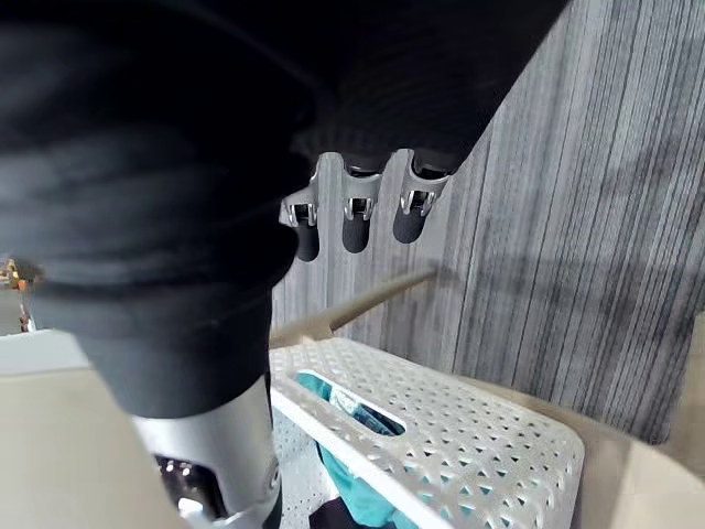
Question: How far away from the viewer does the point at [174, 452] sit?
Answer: ~6.5 cm

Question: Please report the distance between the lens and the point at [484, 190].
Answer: ~60.6 cm

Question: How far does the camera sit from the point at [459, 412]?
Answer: ~23.2 cm

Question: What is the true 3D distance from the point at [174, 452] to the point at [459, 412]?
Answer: ~21.2 cm

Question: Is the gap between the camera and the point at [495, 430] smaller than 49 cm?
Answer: yes

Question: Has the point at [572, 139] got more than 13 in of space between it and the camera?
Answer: yes

